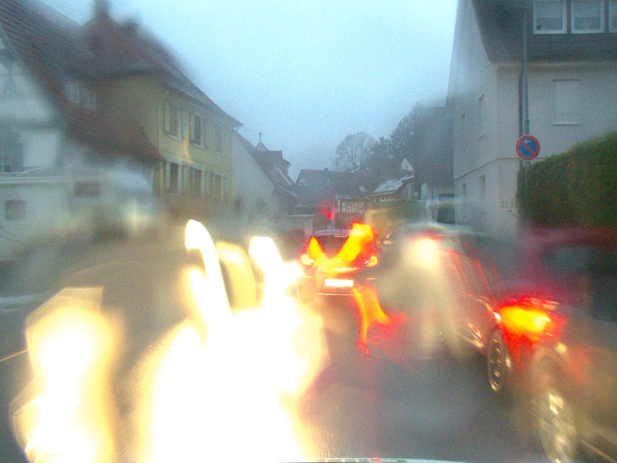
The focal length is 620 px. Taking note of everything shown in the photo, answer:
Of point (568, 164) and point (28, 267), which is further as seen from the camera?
point (28, 267)

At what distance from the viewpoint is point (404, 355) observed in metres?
7.66

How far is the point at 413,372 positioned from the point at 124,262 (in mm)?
11021

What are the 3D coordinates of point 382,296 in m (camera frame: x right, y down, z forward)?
(1.36, 1.14, 11.48)

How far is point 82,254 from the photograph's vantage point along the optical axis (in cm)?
1607

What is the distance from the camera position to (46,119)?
2198 cm

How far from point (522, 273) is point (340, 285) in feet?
19.7

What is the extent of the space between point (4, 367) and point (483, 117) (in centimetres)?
1873

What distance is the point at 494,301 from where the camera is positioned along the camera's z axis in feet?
19.7

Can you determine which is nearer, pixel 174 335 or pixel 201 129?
pixel 174 335

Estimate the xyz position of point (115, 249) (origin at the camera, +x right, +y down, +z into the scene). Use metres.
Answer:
(-4.92, 0.43, 16.00)

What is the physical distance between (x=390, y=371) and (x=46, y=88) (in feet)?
64.9

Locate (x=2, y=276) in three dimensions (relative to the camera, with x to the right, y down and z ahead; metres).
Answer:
(-7.94, 1.11, 16.40)

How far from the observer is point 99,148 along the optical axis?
2434 centimetres

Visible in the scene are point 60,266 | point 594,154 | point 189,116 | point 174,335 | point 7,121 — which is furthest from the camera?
point 189,116

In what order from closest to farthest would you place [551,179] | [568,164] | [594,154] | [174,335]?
1. [174,335]
2. [594,154]
3. [568,164]
4. [551,179]

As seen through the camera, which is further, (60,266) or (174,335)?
(60,266)

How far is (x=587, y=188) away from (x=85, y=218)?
11823 millimetres

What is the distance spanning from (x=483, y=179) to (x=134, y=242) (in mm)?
12766

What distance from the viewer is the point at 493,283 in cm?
648

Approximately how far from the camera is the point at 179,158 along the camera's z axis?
3161 centimetres

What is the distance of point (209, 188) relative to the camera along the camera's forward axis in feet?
115

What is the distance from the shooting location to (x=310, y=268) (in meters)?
11.7
